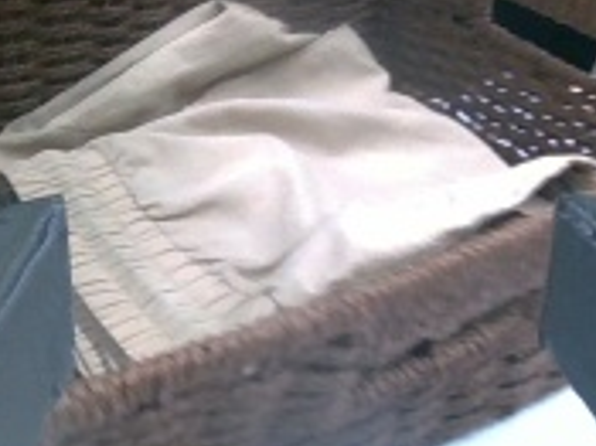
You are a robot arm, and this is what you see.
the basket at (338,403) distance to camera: 0.211 m
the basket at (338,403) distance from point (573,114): 0.245 m
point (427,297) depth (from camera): 0.203 m
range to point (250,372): 0.179 m
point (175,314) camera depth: 0.276 m
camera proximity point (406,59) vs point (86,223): point (86,223)
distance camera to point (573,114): 0.390 m
